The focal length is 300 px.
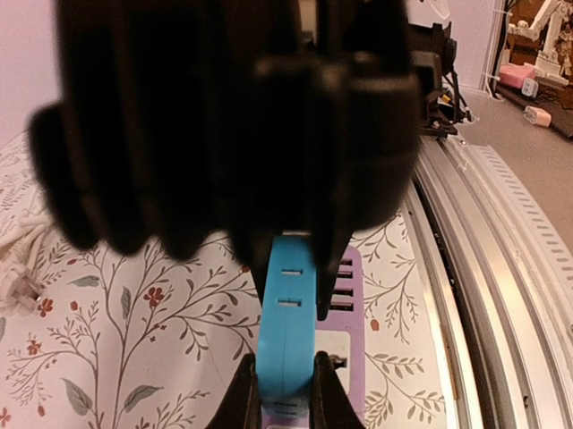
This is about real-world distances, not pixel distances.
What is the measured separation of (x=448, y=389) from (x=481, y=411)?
0.111ft

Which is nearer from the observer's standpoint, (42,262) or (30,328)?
(30,328)

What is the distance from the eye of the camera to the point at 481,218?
244mm

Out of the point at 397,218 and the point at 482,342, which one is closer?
the point at 482,342

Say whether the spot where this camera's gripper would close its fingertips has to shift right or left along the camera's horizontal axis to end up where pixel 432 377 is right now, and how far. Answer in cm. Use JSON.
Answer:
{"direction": "right", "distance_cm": 8.5}

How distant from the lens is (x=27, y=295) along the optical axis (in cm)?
17.9

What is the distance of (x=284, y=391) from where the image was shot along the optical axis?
0.253ft

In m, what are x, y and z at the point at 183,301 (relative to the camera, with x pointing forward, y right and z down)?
(0.190, -0.066, 0.061)

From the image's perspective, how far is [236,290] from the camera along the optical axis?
0.648ft

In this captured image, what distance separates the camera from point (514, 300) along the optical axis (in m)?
0.174

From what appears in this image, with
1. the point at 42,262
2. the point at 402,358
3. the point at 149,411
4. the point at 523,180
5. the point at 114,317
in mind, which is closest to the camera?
the point at 149,411

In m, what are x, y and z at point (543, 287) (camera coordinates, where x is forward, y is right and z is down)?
(0.176, 0.205, 0.061)

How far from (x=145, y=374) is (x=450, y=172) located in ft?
1.108

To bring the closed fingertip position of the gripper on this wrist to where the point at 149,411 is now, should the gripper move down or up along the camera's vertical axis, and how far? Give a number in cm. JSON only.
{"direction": "down", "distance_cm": 5.8}

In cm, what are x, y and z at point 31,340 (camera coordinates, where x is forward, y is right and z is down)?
(15.4, -18.1, 9.4)

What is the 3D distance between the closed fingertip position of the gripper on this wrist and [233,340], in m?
0.085

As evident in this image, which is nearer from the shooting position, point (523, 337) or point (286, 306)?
point (286, 306)

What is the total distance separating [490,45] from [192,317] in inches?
29.97

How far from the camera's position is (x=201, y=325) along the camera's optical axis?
0.578 feet

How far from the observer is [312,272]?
102 mm

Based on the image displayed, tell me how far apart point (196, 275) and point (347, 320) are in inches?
4.56

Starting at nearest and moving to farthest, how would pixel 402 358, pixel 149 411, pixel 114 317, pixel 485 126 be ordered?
pixel 149 411 → pixel 402 358 → pixel 114 317 → pixel 485 126

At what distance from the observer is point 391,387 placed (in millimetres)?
141

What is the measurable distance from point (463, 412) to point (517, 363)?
49 mm

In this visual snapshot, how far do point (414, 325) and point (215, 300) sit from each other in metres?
0.129

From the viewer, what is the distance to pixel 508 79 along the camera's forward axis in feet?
1.831

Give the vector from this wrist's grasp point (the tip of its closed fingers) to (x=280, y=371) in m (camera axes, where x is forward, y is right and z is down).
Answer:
(-0.016, -0.001, -0.008)
